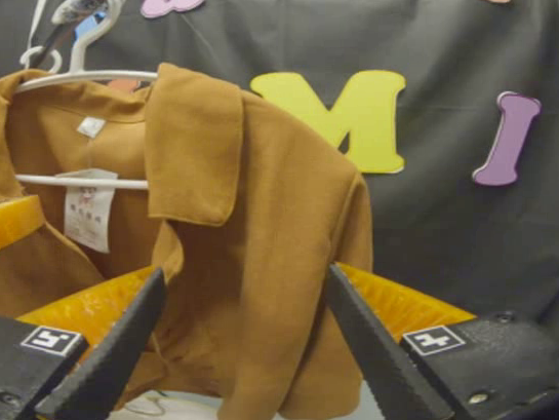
Relative to the camera, point [267, 128] sits at a depth of 19.0 centimeters.
From the lens, point [77, 143] is about 18.5 centimeters away.
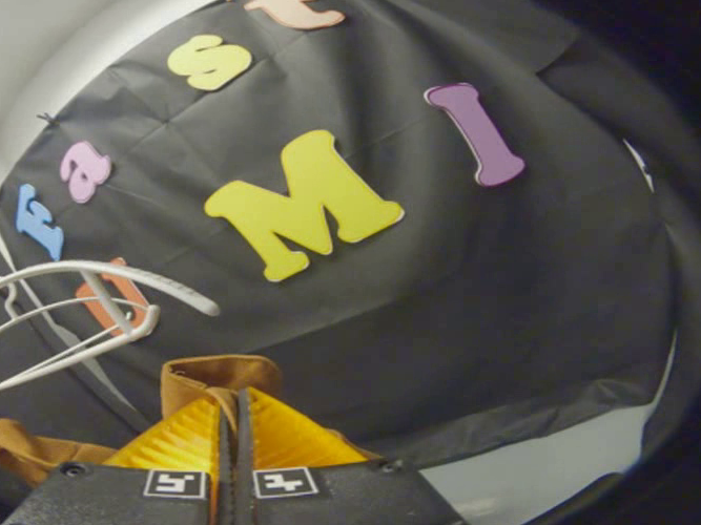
Relative to the camera, point [114, 170] sits at a depth of 59.0 centimeters.
From the lens, point [118, 83] is about 49.8 centimeters away.
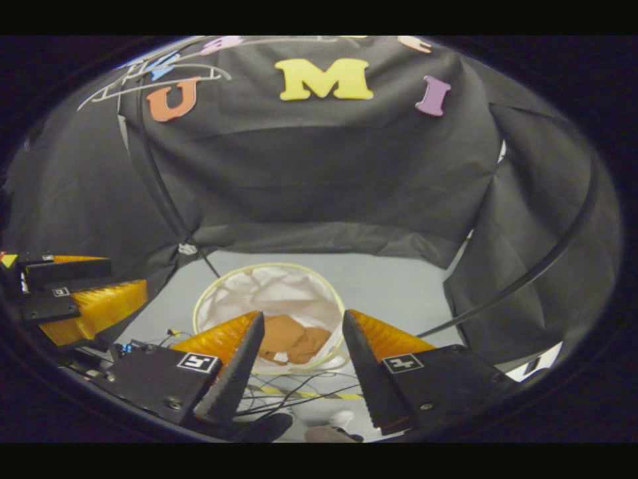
Relative to the camera, point [397, 332] sits at a depth of 10.5 centimeters.
From the lens, point [175, 189] is about 79.7 centimeters away.
